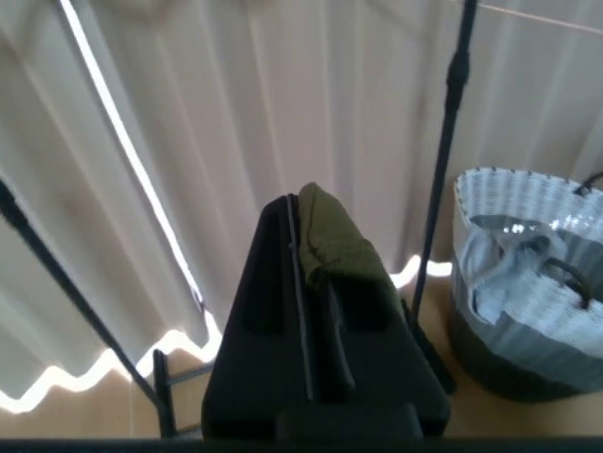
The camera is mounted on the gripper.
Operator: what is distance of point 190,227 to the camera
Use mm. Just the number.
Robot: 917
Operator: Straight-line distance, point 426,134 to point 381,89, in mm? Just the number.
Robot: 170
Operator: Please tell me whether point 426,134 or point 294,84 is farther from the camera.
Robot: point 426,134
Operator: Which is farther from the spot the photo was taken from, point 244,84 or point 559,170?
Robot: point 559,170
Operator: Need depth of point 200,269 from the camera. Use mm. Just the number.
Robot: 1015
